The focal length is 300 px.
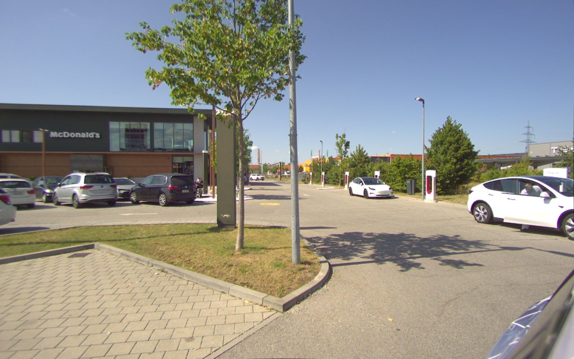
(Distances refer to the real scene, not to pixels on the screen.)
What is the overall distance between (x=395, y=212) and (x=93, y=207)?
1393 cm

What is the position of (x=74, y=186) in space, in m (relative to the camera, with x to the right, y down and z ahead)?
(-10.06, 0.50, 14.30)

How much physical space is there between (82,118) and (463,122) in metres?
41.3

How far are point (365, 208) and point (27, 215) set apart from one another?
13854mm

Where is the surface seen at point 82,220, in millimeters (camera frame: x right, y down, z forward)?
(-6681, 1428, 9859)

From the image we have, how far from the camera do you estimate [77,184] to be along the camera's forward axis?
14061 millimetres

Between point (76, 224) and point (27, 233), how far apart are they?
1679 mm

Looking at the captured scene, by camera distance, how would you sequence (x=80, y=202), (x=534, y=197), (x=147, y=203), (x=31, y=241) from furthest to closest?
(x=147, y=203)
(x=80, y=202)
(x=534, y=197)
(x=31, y=241)

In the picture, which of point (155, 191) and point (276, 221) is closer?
point (276, 221)

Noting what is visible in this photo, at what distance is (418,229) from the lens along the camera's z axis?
844 cm

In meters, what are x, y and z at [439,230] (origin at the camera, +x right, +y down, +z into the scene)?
(4.39, 1.48, 8.36)

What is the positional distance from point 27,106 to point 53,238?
124 feet

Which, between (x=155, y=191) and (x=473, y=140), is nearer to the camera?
(x=155, y=191)

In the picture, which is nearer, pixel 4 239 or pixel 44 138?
pixel 4 239

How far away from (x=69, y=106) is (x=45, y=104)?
2.42 m

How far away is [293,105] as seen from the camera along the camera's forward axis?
15.6ft

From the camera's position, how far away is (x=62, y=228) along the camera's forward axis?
26.7 ft

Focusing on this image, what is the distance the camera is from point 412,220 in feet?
34.1

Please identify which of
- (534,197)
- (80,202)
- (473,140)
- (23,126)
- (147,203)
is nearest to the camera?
(534,197)

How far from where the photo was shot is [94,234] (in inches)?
283

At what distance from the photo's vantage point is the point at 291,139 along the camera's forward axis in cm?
477

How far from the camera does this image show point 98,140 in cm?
3687

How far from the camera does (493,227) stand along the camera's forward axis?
30.6 feet
